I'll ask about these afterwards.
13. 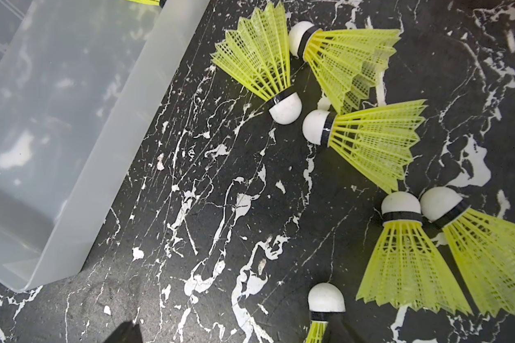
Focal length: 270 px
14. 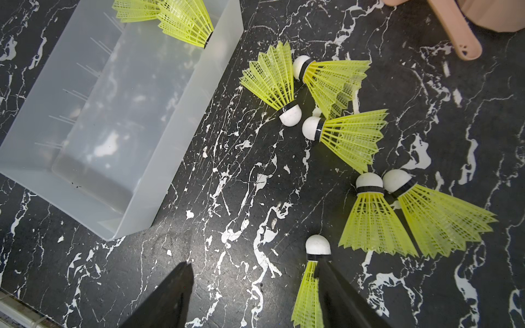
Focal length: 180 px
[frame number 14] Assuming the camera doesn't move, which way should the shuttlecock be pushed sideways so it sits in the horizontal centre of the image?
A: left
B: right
A
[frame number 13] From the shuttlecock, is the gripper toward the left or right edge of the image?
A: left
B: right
A
